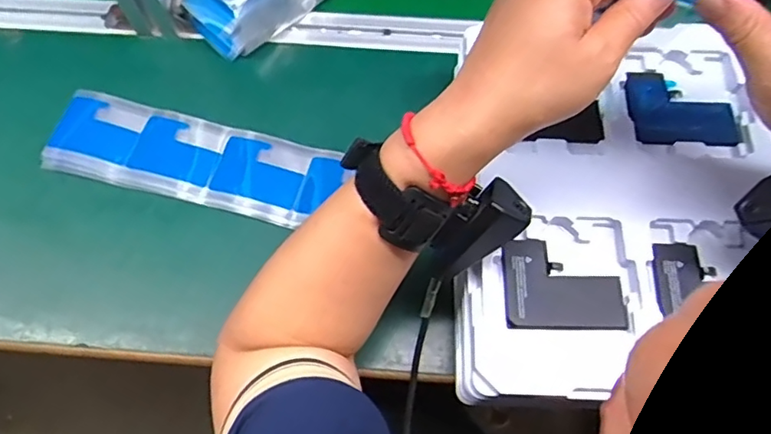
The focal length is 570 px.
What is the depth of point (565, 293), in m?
0.369
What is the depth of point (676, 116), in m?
0.418
